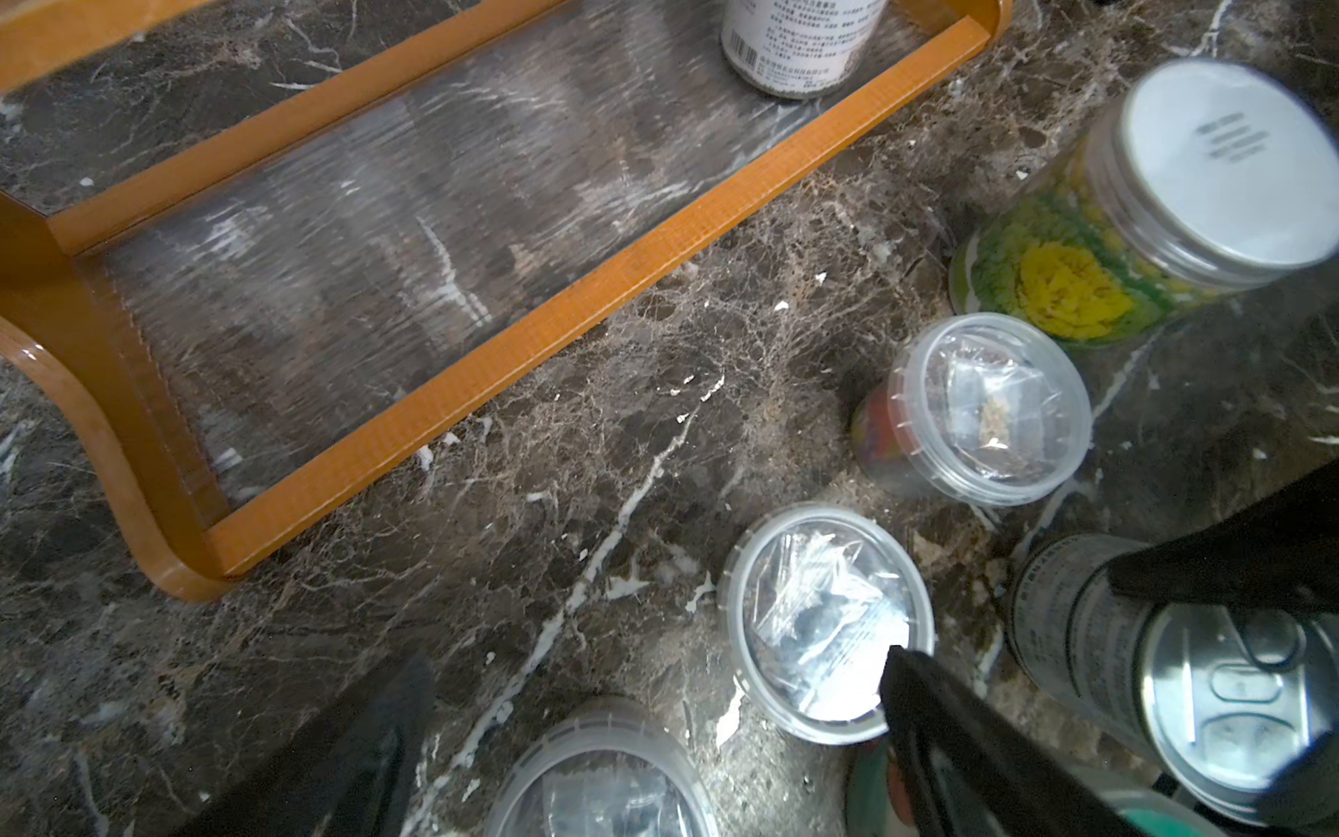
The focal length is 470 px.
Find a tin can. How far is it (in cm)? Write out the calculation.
Position in the image: (792, 44)
Opposite edges: (724, 49), (865, 49)
Apparent size = 865 - 724 = 141 px
Physical size: about 7.4 cm
Distance = focal length * physical size / apparent size = 470 * 7.4 / 141 = 24.7 cm
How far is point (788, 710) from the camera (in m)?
0.143
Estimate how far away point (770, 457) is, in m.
0.230
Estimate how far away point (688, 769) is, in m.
0.141
